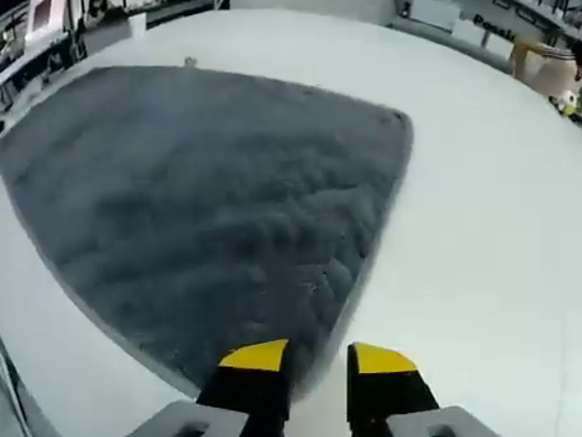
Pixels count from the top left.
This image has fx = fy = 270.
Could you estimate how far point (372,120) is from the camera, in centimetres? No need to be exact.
26 cm

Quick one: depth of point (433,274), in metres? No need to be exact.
0.15 m

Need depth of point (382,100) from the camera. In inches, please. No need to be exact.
12 in

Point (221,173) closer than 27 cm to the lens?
Yes

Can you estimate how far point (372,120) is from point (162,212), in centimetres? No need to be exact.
22 cm

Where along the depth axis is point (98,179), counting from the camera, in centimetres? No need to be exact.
20 cm

